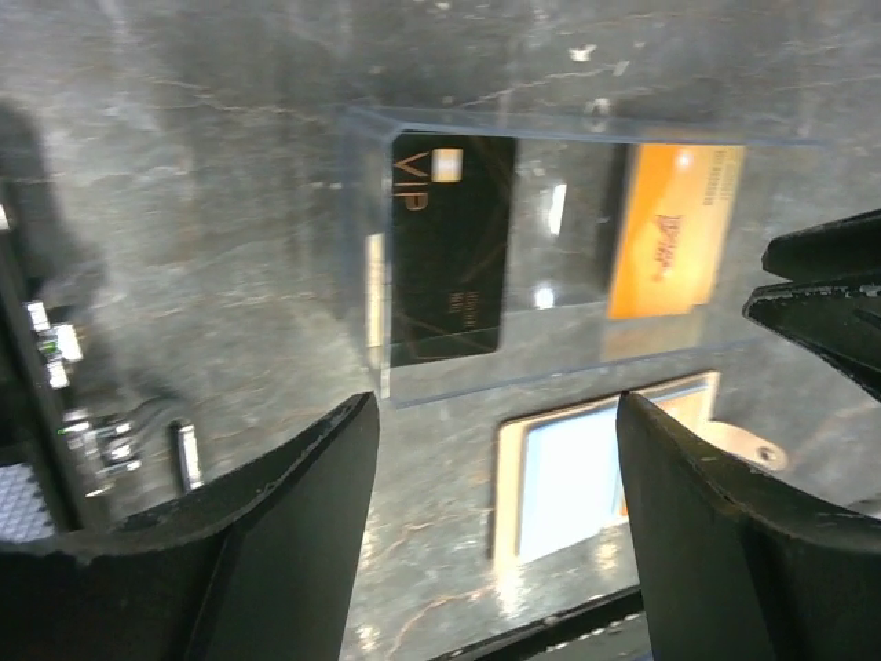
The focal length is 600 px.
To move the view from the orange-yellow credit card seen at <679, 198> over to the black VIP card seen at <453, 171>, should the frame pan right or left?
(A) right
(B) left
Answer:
(B) left
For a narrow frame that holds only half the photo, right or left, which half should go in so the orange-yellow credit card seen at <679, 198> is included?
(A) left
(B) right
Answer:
(B) right
